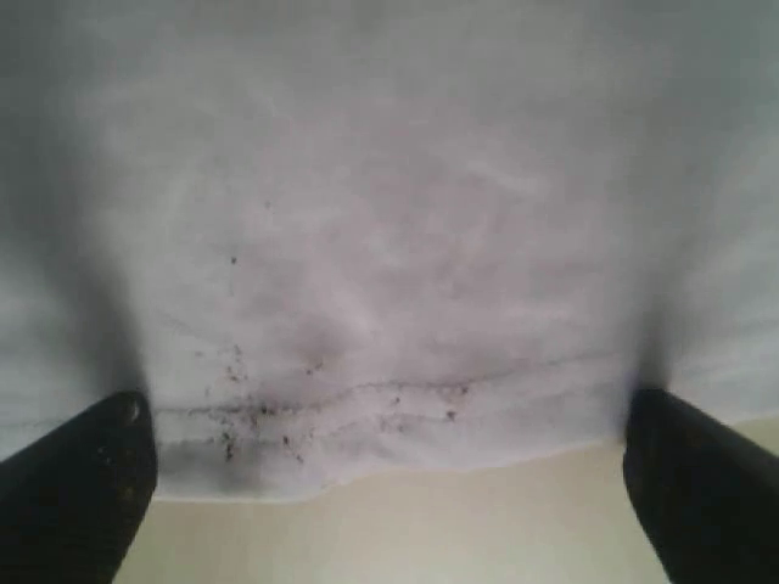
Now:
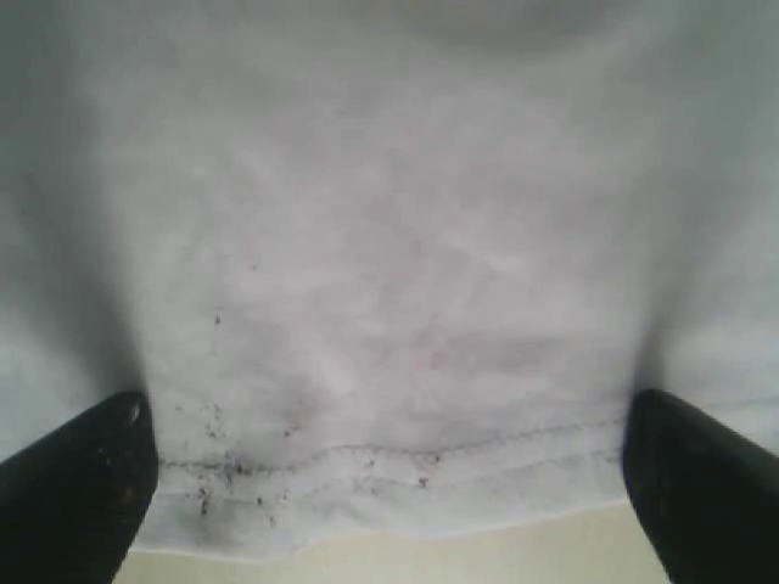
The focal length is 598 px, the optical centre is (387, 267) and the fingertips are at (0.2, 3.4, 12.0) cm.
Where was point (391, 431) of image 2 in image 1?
[416, 366]
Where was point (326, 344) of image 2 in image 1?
[345, 280]
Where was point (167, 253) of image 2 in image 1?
[174, 193]
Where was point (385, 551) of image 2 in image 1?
[415, 486]
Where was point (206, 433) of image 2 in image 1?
[227, 377]
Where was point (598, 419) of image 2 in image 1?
[624, 345]
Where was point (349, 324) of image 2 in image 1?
[367, 257]
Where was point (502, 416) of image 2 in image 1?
[527, 345]
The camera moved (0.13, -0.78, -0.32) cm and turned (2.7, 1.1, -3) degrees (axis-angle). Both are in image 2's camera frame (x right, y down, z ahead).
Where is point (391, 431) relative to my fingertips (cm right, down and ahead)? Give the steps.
Same point in image 1: (416, 366)
Lens distortion: small
With the camera's turn undone = (416, 366) rotated by (-2.7, -1.1, 3) degrees = (399, 396)
Shift in y = 396 - 431 = -35 px
Pixels from centre = 396 - 267 = 129 px
Depth = (focal length * move down - pixels from centre * move ahead) / shift = (598 * (-0.78) - 129 * (-0.32)) / (-35) = (-466.44 - (-41.28)) / (-35) = -425.16 / (-35) = 12.1 cm
Right of the camera = (x - centre x) * depth / focal length = (391 - 387) * 12.1 / 598 = 0.1 cm
Down from the camera = (y - centre y) * depth / focal length = (431 - 267) * 12.1 / 598 = 3.3 cm
From the fingertips = (right, down, depth) - fingertips = (0.1, 3.3, 12.1) - (0.2, 3.4, 12.0) = (-0.1, -0.1, 0.1) cm
Is that point where the fingertips would close? yes
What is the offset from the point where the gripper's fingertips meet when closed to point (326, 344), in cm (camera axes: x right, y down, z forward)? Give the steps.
Same point in image 1: (345, 280)
Lens distortion: small
With the camera's turn undone = (345, 280) rotated by (-2.7, -1.1, 3) degrees = (332, 306)
Shift in y = 306 - 344 = -38 px
Pixels from centre = 306 - 267 = 39 px
Depth = (focal length * move down - pixels from centre * move ahead) / shift = (598 * (-0.78) - 39 * (-0.32)) / (-38) = (-466.44 - (-12.48)) / (-38) = -453.96 / (-38) = 11.9 cm
Right of the camera = (x - centre x) * depth / focal length = (326 - 387) * 11.9 / 598 = -1.2 cm
Down from the camera = (y - centre y) * depth / focal length = (344 - 267) * 11.9 / 598 = 1.5 cm
From the fingertips = (right, down, depth) - fingertips = (-1.2, 1.5, 11.9) - (0.2, 3.4, 12.0) = (-1.4, -1.9, -0.1) cm
Is that point where the fingertips would close? maybe
